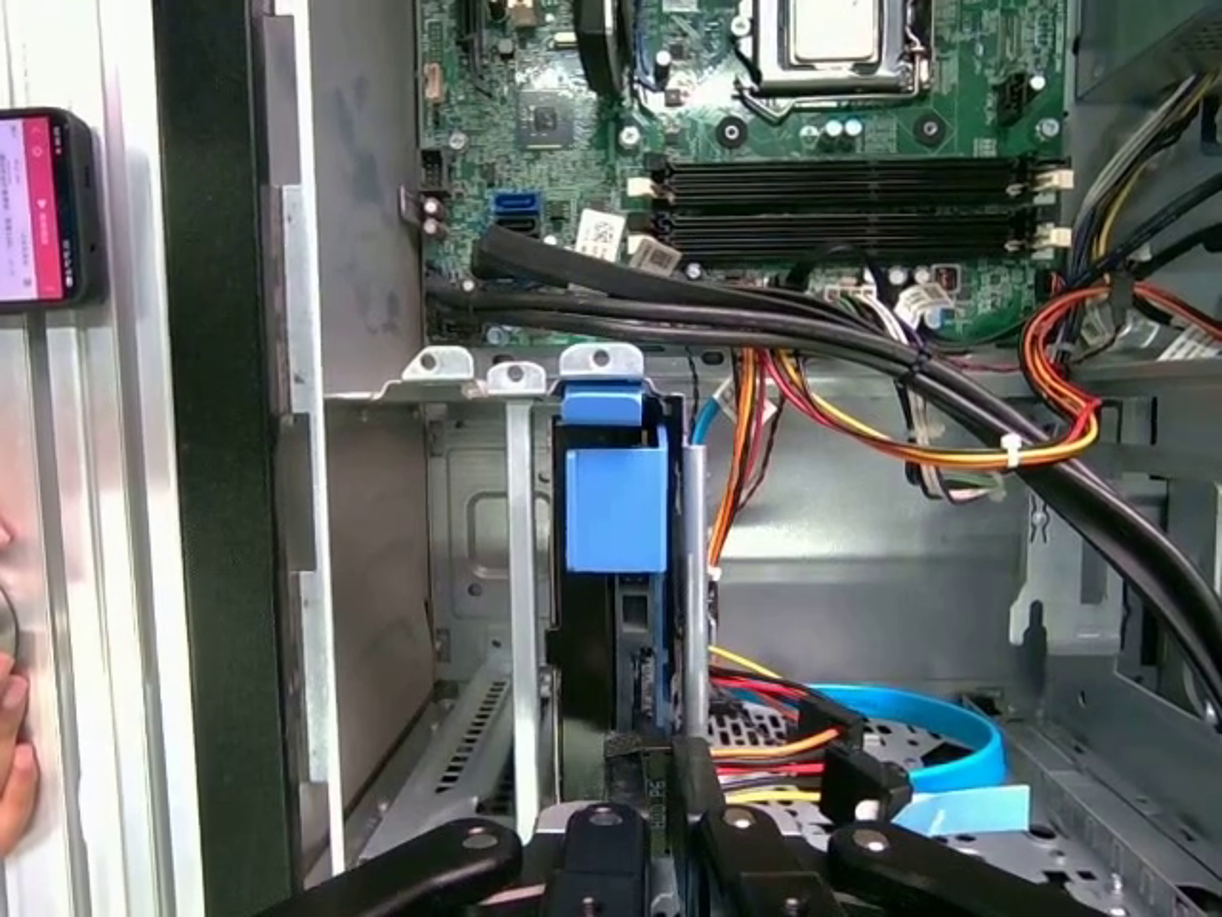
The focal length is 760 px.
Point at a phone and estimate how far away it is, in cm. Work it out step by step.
Pixel: (42, 209)
Edge pixels: (52, 107), (52, 304)
Span in the image = 304 - 107 = 197 px
True span ~ 7.9 cm
Distance = focal length * true span / span in the image = 760 * 7.9 / 197 = 30.5 cm
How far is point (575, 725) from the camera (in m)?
0.167
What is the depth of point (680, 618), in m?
0.174
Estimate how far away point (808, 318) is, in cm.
23.2
